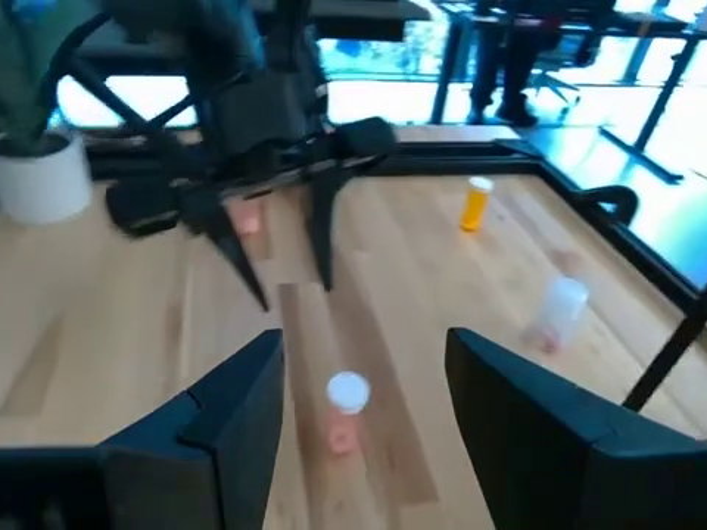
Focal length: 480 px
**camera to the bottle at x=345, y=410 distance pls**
29.4 cm from the camera.

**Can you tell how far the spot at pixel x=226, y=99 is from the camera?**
Somewhere near 26.8 cm.

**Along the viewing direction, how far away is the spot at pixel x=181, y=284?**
It's 44.9 cm away.

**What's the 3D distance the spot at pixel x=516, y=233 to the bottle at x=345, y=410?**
I get 37.5 cm.

